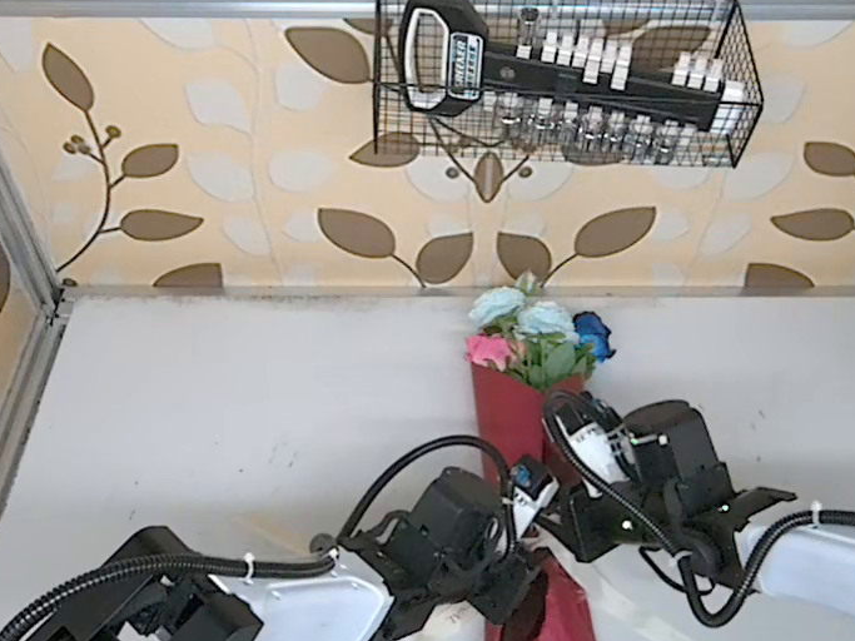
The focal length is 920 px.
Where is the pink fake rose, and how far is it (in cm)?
(488, 351), 109.2 cm
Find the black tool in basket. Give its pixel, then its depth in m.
(450, 66), 0.879 m
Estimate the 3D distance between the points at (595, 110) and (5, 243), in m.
0.770
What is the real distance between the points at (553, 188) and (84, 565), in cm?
69.8
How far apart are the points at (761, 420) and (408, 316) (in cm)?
45.3
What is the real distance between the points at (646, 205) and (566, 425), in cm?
42.9
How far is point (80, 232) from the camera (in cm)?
120.3
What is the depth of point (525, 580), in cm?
81.8
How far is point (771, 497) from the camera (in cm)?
70.1
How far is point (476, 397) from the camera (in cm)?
108.7
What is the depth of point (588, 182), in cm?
113.9
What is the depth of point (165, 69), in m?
1.019
